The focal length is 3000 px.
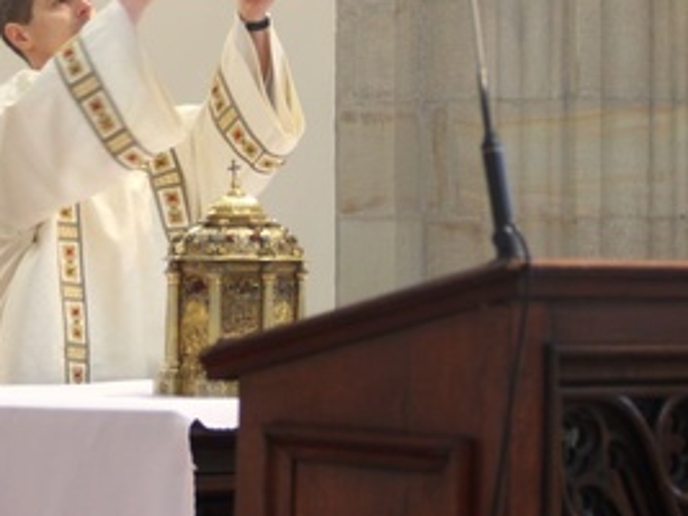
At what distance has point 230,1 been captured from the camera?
971 centimetres

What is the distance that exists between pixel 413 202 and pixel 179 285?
482cm

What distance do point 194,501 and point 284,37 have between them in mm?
5665

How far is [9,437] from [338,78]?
17.4 ft

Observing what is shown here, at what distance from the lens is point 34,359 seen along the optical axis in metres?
5.74

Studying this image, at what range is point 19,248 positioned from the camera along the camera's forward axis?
5811 millimetres

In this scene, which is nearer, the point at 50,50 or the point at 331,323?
the point at 331,323

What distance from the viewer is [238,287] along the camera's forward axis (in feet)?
16.2

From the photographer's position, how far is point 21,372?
578cm

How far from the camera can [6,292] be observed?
19.1 ft

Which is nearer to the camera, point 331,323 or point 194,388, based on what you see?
point 331,323

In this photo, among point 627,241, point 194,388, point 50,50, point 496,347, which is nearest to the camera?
point 496,347

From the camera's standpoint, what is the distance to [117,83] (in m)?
5.31

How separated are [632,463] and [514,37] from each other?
613 cm

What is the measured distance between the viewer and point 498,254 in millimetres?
3186

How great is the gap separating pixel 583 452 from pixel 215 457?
1.06 meters

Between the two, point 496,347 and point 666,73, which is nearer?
point 496,347

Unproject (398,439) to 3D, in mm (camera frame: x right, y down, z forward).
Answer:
(59, 200, 3334)

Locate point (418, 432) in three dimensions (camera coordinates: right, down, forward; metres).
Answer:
(0.08, 0.19, 3.30)

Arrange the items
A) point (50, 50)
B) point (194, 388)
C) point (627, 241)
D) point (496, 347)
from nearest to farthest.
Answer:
1. point (496, 347)
2. point (194, 388)
3. point (50, 50)
4. point (627, 241)

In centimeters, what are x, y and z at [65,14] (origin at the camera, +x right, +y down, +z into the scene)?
(-54, -47, 577)

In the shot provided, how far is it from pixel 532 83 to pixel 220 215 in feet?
14.9

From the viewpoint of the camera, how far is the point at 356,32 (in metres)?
9.75
